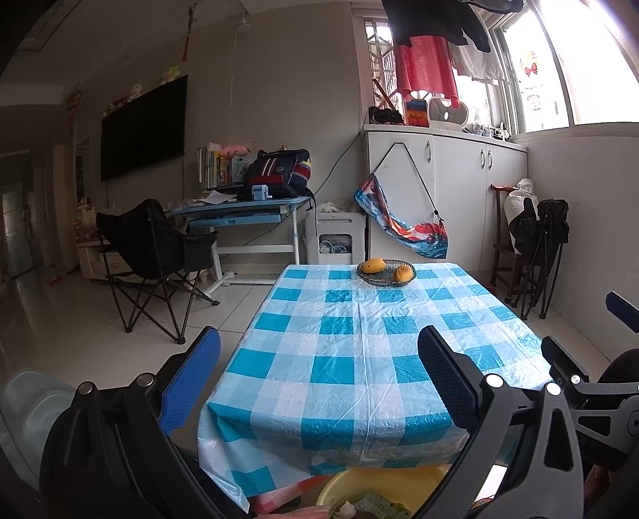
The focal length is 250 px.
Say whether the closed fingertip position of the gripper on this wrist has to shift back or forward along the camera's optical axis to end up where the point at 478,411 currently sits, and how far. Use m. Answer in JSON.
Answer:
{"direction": "back", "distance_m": 0.076}

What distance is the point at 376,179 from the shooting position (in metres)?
1.319

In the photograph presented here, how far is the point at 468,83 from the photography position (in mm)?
1332

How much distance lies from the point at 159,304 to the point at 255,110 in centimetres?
145.3

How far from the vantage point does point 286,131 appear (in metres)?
1.499

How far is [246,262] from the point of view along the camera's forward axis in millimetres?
1801

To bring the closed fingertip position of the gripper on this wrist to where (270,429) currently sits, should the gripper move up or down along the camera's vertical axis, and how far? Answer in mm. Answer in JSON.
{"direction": "down", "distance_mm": 146}

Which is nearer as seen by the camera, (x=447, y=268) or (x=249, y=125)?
(x=447, y=268)

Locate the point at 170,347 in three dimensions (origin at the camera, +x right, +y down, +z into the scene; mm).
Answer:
(-687, 408, 948)

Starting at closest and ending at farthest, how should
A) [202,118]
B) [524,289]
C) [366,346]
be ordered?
[366,346] < [524,289] < [202,118]

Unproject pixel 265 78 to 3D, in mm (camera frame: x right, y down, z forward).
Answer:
(-367, -1275, 1369)

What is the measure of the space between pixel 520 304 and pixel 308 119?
178.6cm

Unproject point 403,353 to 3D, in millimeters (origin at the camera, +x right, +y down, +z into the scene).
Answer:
(120, 132, 315)

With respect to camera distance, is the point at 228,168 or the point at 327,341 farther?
the point at 228,168

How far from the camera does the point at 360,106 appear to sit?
1.403 m

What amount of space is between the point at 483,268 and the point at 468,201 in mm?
479

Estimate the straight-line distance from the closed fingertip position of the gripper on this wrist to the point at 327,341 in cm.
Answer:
24.2

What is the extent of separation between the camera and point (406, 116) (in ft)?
4.936

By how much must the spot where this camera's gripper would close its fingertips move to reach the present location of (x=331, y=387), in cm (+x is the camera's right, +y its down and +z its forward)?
(1.6, 11.6, 13.1)

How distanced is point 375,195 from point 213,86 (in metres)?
1.456

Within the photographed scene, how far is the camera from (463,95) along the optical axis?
1.380 metres

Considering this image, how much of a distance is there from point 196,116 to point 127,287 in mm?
1431

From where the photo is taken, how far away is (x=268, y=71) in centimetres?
134.8

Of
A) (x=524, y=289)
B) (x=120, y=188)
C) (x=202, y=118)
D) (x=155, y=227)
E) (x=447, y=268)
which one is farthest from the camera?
(x=120, y=188)

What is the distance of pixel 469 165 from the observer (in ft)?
4.051

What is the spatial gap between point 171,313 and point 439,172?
1.595 meters

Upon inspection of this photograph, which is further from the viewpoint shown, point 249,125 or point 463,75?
point 249,125
